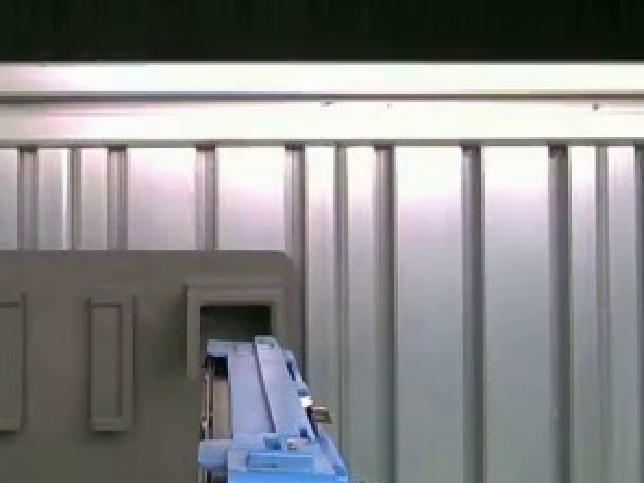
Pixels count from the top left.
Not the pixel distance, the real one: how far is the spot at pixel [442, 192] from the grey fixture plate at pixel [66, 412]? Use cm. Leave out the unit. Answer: 19.1
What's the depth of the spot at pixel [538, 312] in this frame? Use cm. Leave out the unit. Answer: 40.3
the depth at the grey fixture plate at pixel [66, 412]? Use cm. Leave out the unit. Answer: 36.4
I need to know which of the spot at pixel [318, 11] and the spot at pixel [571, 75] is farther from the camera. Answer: spot at pixel [318, 11]
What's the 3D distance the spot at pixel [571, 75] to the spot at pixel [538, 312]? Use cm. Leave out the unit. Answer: 10.7
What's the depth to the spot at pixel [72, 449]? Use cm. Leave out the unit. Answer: 36.5
